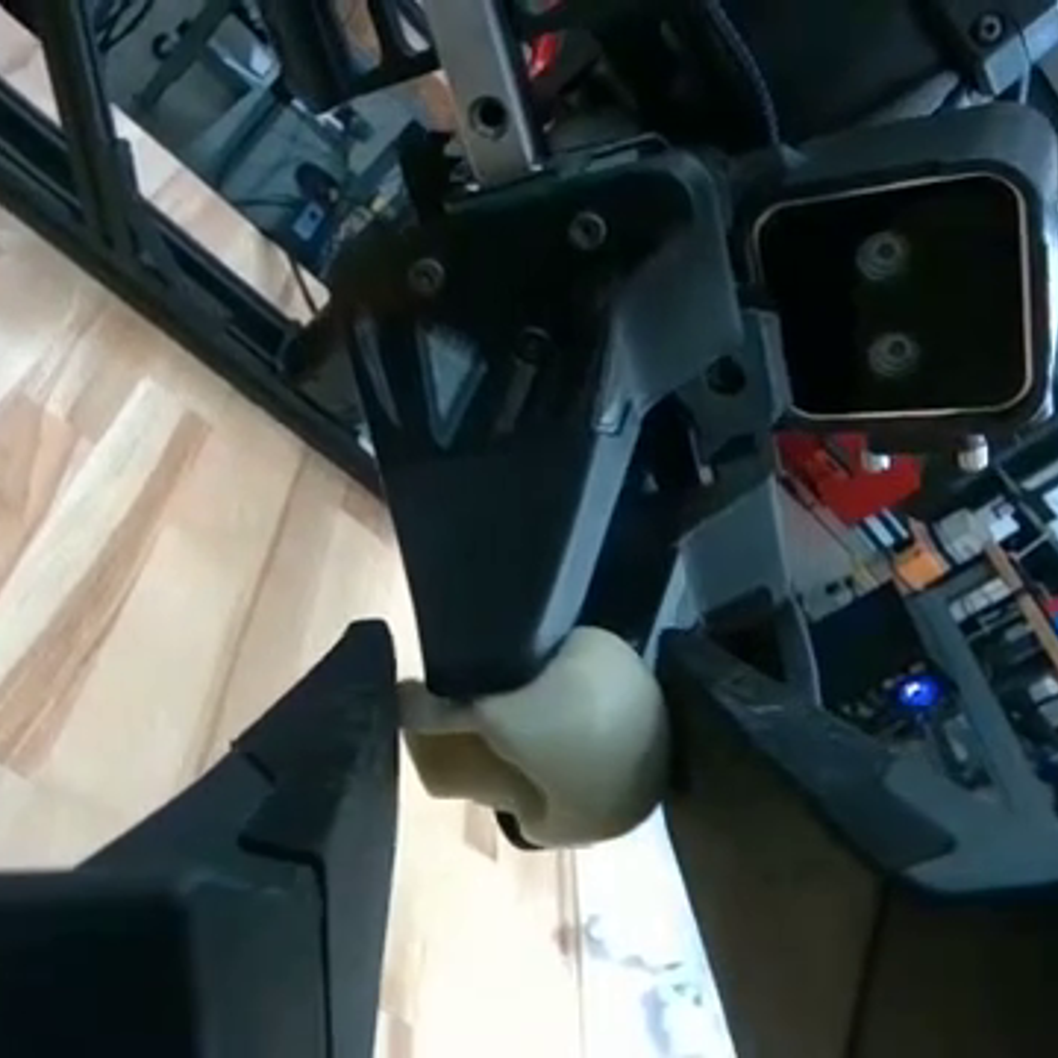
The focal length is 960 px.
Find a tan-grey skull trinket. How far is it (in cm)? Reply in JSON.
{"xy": [545, 733], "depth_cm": 9.6}
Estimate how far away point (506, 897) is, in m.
0.46
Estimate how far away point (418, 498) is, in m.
0.12
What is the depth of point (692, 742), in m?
0.10
